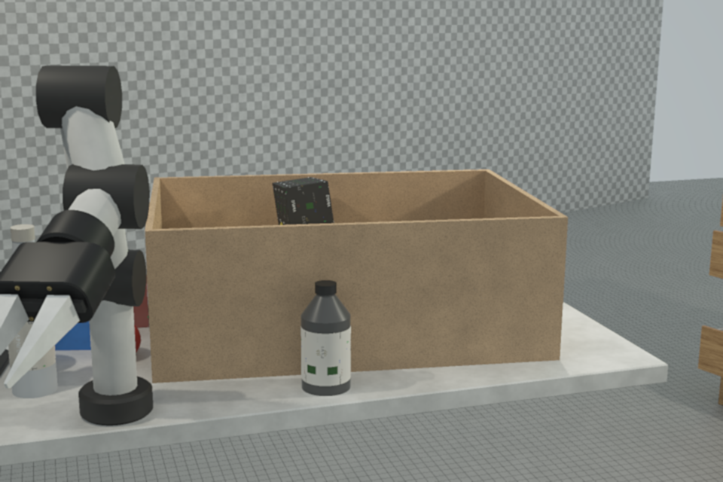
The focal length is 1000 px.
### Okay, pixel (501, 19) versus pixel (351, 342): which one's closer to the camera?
I'd say pixel (351, 342).

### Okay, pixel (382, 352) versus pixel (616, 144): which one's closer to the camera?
I'd say pixel (382, 352).

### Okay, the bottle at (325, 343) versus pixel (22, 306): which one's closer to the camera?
I'd say pixel (22, 306).

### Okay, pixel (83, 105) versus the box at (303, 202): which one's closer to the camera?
I'd say pixel (83, 105).

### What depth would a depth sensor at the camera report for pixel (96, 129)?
Close to 111 cm.

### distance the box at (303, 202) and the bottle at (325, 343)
I get 27 cm.

